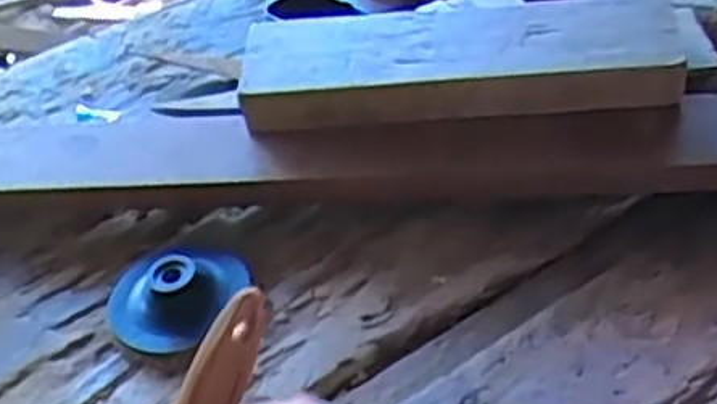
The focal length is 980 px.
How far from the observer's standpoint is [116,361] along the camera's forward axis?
1.951ft

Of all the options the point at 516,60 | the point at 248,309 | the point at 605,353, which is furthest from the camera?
the point at 516,60

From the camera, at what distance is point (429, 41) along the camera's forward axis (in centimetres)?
64.5

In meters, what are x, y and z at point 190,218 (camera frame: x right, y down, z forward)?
(-0.115, 0.011, 0.679)

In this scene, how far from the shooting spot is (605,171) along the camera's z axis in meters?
0.596

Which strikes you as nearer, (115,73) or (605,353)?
(605,353)

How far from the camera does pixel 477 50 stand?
0.626 metres

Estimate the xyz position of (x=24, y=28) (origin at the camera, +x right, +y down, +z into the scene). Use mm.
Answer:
(-556, -291, 1652)

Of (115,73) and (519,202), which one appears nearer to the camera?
(519,202)

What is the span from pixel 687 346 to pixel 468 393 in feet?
0.414

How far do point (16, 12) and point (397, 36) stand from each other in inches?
47.76

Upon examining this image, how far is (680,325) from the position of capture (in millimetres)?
561

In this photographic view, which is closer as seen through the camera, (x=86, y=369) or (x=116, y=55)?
(x=86, y=369)

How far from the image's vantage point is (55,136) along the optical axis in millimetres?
720

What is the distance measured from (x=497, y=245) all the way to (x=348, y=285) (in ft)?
0.323

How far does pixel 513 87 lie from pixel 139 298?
0.877 feet

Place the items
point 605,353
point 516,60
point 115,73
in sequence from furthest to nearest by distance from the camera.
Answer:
point 115,73 > point 516,60 > point 605,353

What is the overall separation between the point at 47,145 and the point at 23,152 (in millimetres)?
17

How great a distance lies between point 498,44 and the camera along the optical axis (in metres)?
0.628

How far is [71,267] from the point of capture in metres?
0.656

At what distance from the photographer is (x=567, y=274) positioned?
60.9cm

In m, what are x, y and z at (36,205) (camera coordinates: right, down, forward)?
(-0.218, 0.002, 0.672)

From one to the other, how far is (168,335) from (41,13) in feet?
4.200
